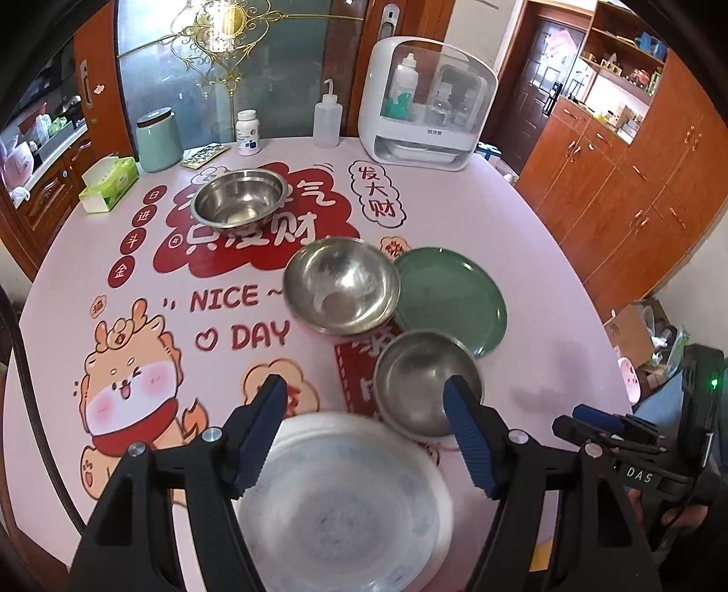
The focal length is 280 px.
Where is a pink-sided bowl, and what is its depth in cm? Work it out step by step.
Location: (341, 286)
Endpoints: (282, 286), (400, 286)
Apparent span = 400 − 282 = 118 px
Physical span ≈ 12.2 cm
Distance from the camera = focal length × physical span ÷ apparent span = 280 × 12.2 ÷ 118 = 28.9 cm
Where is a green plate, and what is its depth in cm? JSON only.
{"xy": [450, 298], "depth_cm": 37.0}
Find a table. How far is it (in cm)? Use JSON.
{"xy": [568, 291], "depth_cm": 44.3}
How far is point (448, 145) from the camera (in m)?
0.506
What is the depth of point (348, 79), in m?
0.514
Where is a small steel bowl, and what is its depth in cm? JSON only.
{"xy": [425, 380], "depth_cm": 27.4}
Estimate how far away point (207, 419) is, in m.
0.247
